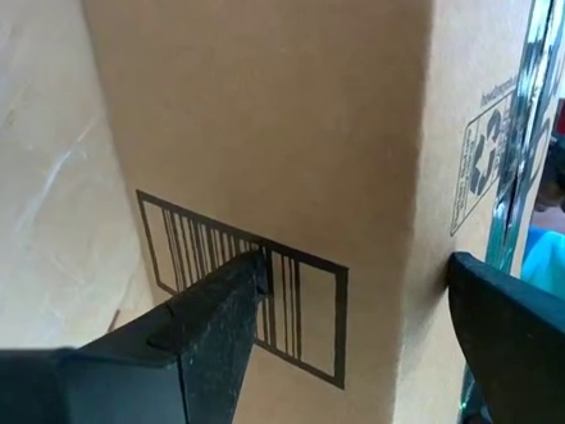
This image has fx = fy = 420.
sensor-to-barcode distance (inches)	5
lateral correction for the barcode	left
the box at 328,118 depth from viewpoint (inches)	3
